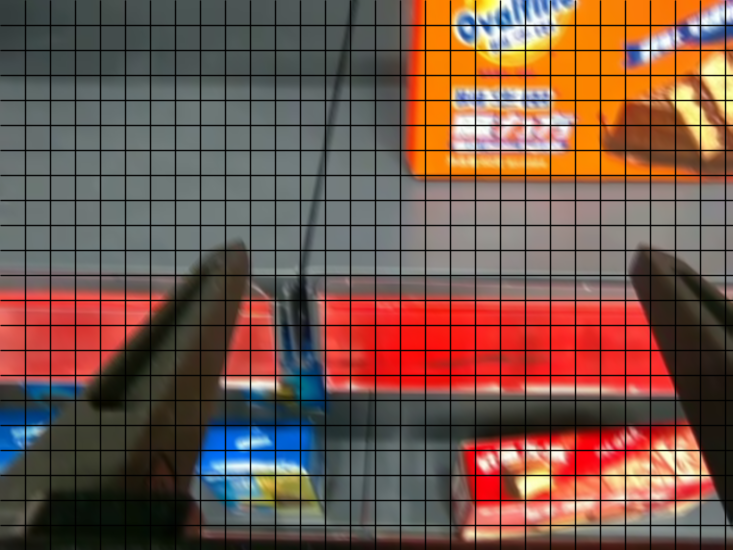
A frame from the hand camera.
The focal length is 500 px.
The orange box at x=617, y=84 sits 19.1 cm from the camera.
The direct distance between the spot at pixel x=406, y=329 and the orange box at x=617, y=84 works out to 13.0 cm.
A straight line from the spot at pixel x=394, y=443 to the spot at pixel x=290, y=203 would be 42.2 cm long.
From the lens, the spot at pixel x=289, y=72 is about 29.4 cm away.
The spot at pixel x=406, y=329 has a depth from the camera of 19.9 cm.
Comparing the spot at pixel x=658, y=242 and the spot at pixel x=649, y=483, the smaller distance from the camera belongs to the spot at pixel x=658, y=242.
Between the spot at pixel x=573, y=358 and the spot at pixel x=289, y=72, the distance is 22.1 cm.
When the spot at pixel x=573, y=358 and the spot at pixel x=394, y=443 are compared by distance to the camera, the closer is the spot at pixel x=573, y=358.
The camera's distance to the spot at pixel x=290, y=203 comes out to 22.8 cm.
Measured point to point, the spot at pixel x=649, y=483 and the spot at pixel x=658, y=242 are 34.1 cm apart.
